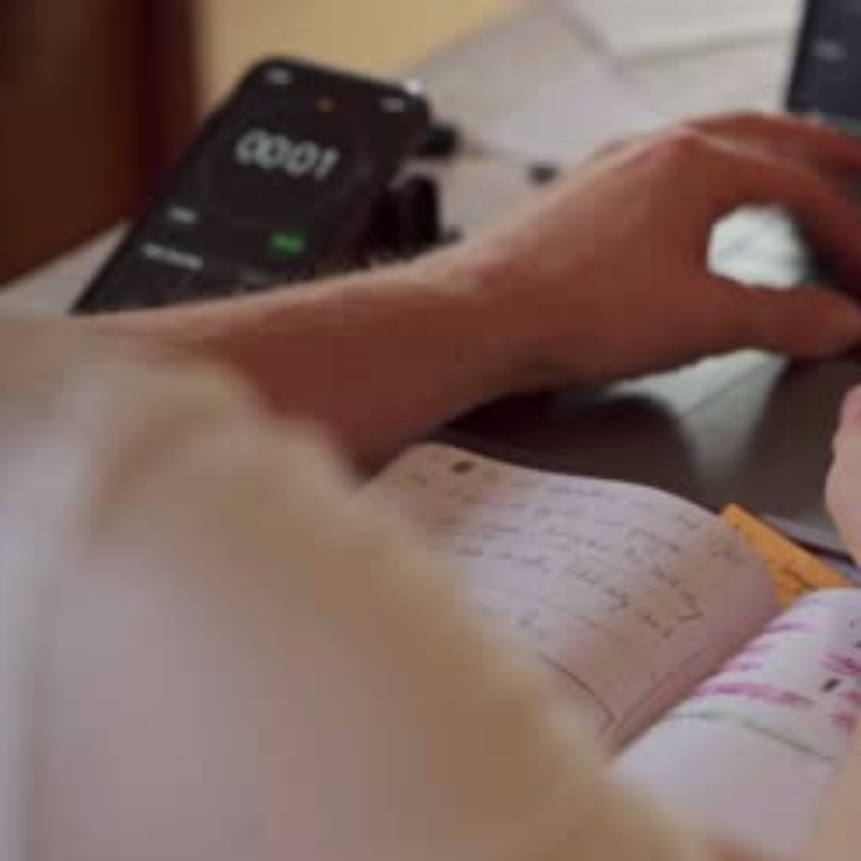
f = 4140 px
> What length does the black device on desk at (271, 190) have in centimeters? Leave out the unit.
14
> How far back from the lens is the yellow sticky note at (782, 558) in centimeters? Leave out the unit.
127
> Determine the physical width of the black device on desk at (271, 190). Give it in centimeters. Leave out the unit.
7
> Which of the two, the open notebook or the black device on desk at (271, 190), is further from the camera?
black device on desk
